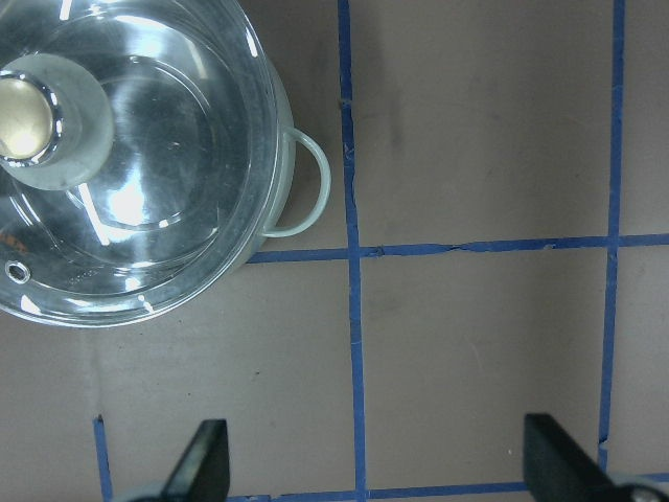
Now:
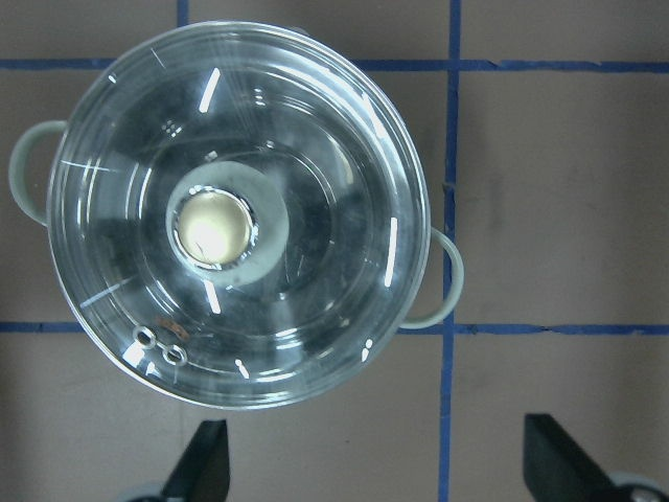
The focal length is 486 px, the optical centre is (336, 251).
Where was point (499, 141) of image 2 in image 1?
[394, 51]
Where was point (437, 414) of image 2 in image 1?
[348, 340]
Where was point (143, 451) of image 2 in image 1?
[53, 393]
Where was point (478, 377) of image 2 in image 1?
[387, 300]
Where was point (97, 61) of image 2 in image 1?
out of view
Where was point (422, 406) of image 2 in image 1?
[333, 333]
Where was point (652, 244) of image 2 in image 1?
[561, 153]
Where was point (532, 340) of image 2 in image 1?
[441, 260]
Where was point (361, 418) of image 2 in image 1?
[271, 349]
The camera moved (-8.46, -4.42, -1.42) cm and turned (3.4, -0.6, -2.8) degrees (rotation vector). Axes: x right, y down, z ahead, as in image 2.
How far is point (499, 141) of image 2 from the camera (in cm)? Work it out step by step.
In image 1: (394, 51)
Lens distortion: small
Corrected for the turn = (394, 51) rotated by (-3.4, 0.6, 2.8) degrees = (407, 87)
Parallax in x = 407 - 499 = -92 px
Pixels from centre = 407 - 336 = 71 px
Depth = (focal length × move right - pixels from centre × move ahead) / parallax = (486 × (-8.46) - 71 × (-1.42)) / (-92) = (-4111.56 - (-100.82)) / (-92) = -4010.74 / (-92) = 43.6 cm
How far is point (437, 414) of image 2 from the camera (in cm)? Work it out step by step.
In image 1: (348, 340)
Lens distortion: small
Corrected for the turn = (348, 340) rotated by (-3.4, 0.6, 2.8) degrees = (348, 371)
Parallax in x = 348 - 437 = -89 px
Pixels from centre = 348 - 336 = 12 px
Depth = (focal length × move right - pixels from centre × move ahead) / parallax = (486 × (-8.46) - 12 × (-1.42)) / (-89) = (-4111.56 - (-17.04)) / (-89) = -4094.52 / (-89) = 46.0 cm
